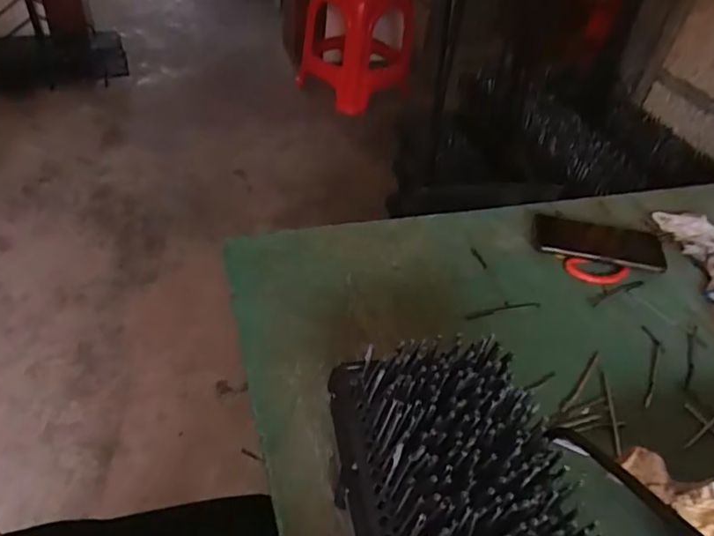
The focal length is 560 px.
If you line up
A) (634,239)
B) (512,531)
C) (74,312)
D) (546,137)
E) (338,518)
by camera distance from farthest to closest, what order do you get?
(74,312) → (546,137) → (634,239) → (338,518) → (512,531)

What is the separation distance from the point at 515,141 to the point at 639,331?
0.752m

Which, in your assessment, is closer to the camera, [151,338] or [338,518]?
[338,518]

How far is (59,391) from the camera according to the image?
124.0 centimetres

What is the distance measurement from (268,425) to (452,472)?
8.74 inches

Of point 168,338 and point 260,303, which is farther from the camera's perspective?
point 168,338

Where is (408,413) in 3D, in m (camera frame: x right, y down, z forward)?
(0.036, 0.105, 0.405)

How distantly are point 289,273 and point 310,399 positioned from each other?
0.611ft

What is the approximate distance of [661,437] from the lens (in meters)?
0.562

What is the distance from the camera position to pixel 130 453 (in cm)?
117.1

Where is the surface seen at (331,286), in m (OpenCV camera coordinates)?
(-0.031, 0.022, 0.674)

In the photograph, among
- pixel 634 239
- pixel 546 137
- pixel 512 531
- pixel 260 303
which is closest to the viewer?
pixel 512 531

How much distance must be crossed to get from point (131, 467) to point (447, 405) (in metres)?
0.990

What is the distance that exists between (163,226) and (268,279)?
126.3 cm

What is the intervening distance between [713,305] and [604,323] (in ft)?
0.482

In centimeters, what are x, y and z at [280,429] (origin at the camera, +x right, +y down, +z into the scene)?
(-7.4, 15.5, 53.0)

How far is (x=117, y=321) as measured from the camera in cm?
143.5

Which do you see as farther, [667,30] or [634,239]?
[667,30]

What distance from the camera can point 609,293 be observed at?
724 millimetres

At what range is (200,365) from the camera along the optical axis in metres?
1.360

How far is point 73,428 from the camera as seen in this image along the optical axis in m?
1.190

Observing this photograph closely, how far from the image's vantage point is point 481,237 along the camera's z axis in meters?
0.767

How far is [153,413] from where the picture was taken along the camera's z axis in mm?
1188
